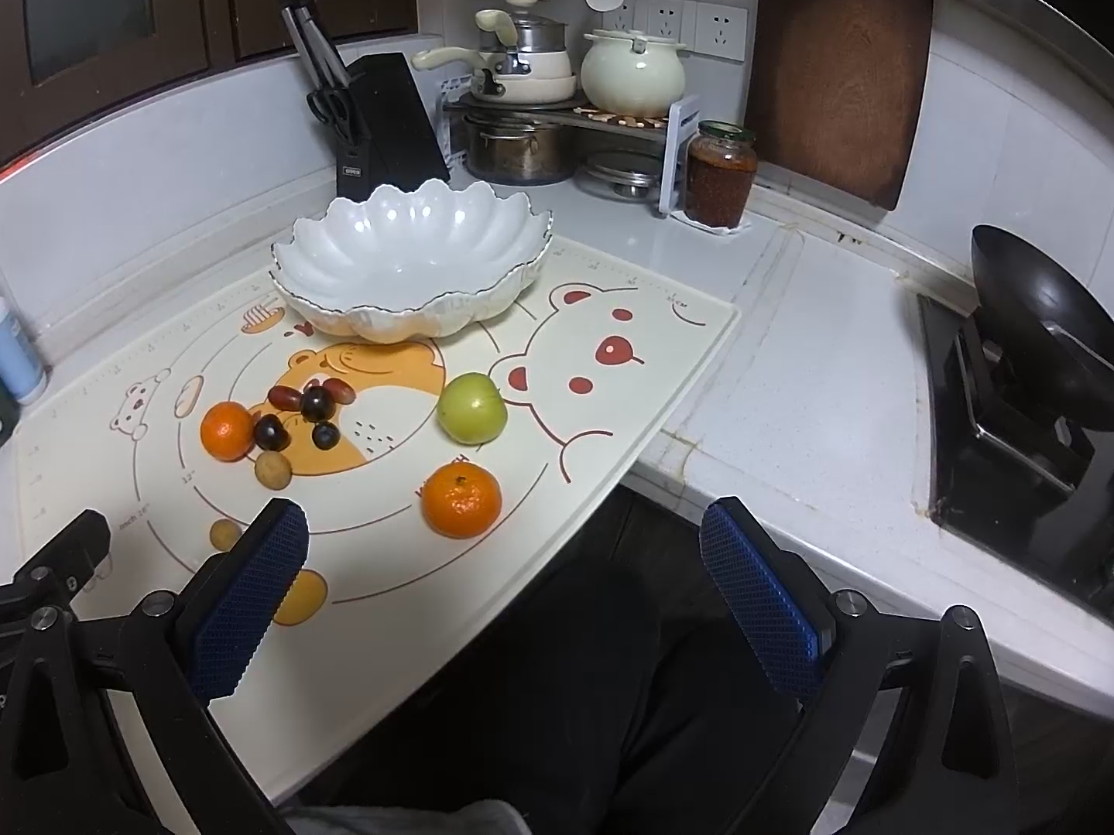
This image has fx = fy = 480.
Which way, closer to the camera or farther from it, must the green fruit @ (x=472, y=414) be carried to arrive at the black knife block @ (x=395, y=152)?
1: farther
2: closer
1
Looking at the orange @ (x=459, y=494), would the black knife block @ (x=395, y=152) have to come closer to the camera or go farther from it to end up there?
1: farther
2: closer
2
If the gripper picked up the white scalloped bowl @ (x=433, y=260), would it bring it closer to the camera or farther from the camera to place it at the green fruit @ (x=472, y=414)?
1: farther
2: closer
2
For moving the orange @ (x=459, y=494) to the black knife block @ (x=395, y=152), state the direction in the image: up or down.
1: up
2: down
1
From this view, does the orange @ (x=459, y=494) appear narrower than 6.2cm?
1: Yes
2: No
1
